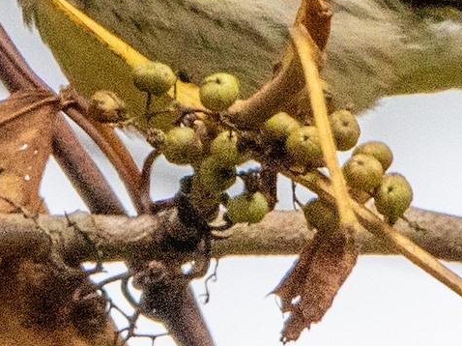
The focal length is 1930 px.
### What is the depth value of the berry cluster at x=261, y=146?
33 centimeters

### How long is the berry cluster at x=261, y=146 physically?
6 centimeters

